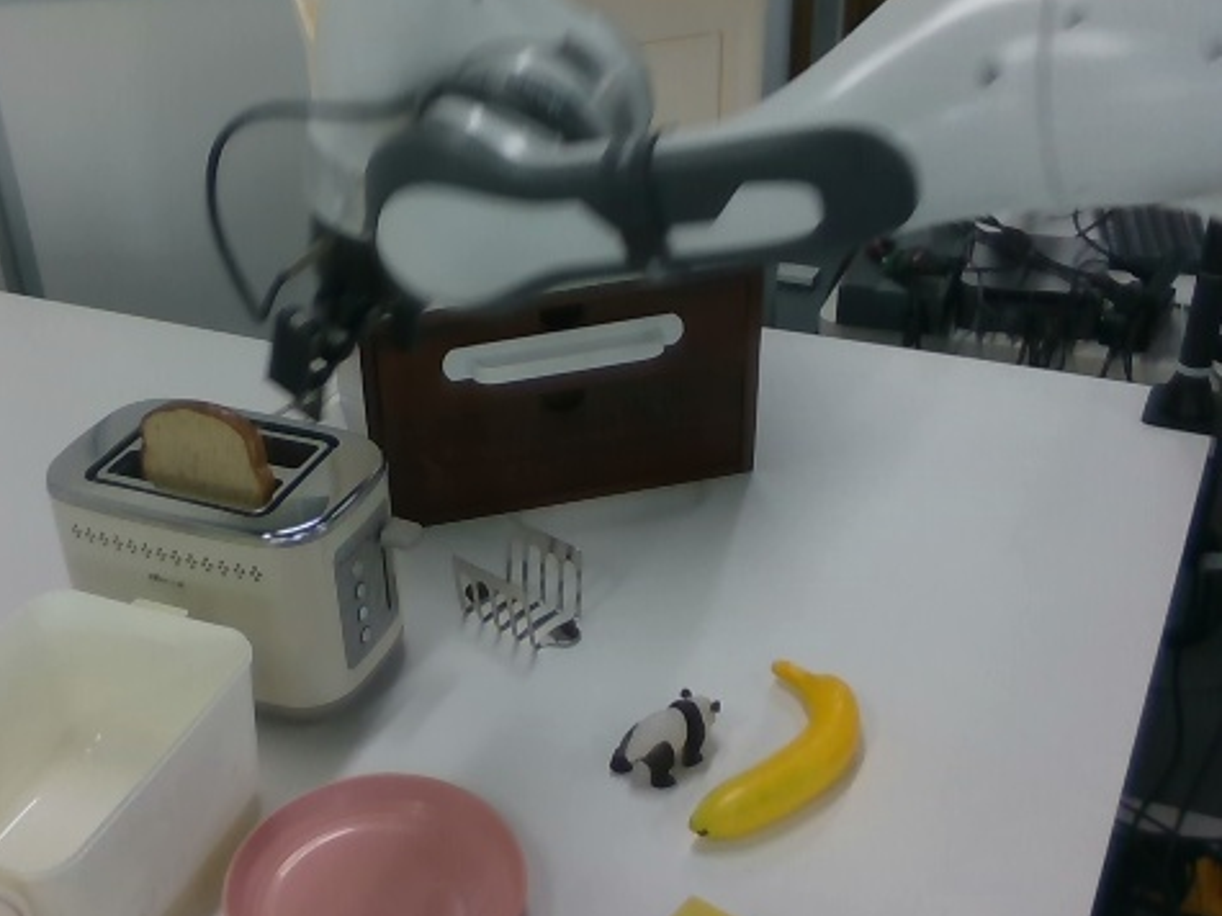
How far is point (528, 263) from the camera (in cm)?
72.1
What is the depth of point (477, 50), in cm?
78.3
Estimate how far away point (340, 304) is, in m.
0.939
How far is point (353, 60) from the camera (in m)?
0.790
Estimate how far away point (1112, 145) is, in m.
0.609
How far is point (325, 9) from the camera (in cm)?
79.0
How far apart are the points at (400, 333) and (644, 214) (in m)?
0.391
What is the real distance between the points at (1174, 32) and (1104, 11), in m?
0.027
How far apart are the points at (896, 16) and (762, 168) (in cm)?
8.3
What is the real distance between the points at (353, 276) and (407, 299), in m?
0.081
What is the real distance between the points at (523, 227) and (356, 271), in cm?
22.0
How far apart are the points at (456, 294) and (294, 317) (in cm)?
20.7
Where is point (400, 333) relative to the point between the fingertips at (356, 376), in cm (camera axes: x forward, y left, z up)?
1.3, -2.9, 3.0
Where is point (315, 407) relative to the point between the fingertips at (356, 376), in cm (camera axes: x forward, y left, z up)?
-4.0, 2.5, -2.2
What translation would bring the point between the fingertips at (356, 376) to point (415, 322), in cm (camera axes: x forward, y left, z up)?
-0.4, -3.9, 3.5
